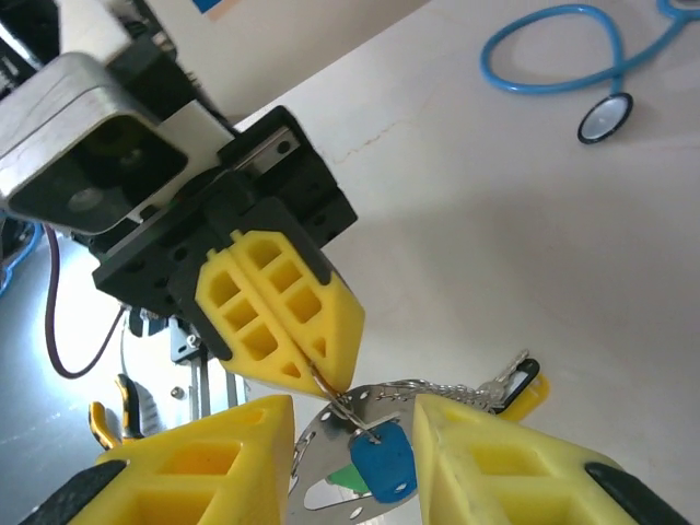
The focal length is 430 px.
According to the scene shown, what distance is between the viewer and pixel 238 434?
0.072m

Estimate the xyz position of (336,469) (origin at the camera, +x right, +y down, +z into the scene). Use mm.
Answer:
(-4, 74, 152)

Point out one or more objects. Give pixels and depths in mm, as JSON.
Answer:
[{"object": "blue-headed silver key", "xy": [383, 469], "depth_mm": 152}]

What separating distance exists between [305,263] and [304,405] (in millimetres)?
228

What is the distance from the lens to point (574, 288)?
0.300 meters

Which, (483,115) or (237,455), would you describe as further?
(483,115)

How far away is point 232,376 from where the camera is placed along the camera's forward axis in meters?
0.395

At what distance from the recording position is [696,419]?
23.5 cm

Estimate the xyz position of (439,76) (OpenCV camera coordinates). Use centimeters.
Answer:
(10.3, -21.1, 48.4)

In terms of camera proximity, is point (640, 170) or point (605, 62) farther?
point (605, 62)

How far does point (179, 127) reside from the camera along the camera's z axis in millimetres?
138

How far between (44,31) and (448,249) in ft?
0.961

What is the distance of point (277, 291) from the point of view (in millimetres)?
149

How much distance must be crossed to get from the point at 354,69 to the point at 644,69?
33.0 cm

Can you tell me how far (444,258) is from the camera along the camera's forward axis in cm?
35.8

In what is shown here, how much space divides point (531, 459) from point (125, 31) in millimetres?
138

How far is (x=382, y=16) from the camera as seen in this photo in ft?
2.017

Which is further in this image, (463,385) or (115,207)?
(463,385)
